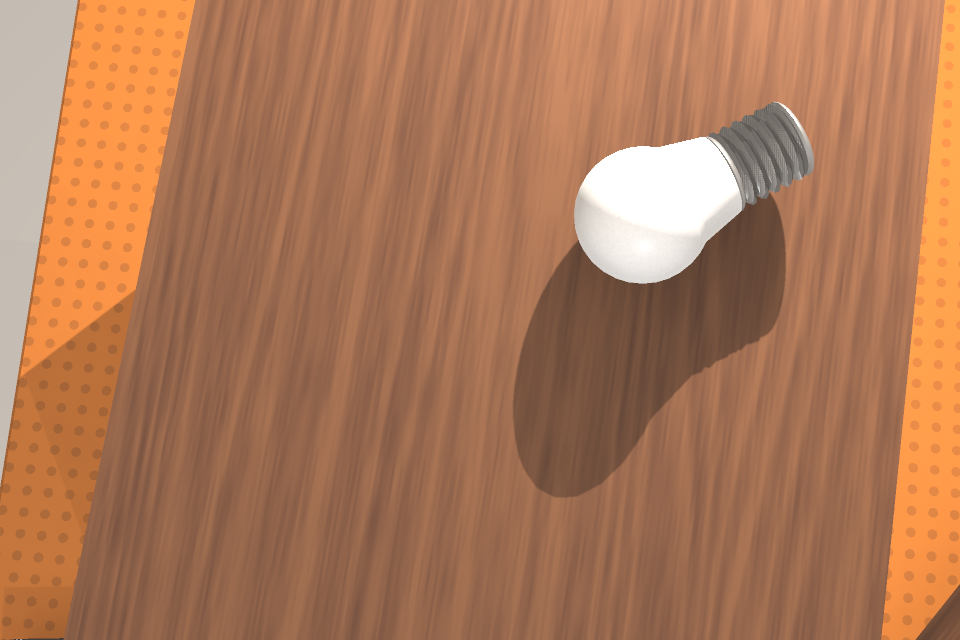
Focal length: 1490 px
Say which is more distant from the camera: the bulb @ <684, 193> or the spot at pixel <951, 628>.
Of the two, the bulb @ <684, 193> and the spot at pixel <951, 628>, the farther is the spot at pixel <951, 628>.
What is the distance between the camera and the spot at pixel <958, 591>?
The distance between the lens and the spot at pixel <958, 591> is 74.9 centimetres.
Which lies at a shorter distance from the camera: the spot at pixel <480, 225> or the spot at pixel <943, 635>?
Comparing the spot at pixel <480, 225> with the spot at pixel <943, 635>, the nearer to the camera is the spot at pixel <480, 225>.
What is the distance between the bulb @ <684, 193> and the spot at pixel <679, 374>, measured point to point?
From the bulb @ <684, 193> to the spot at pixel <679, 374> it is 6.1 centimetres.
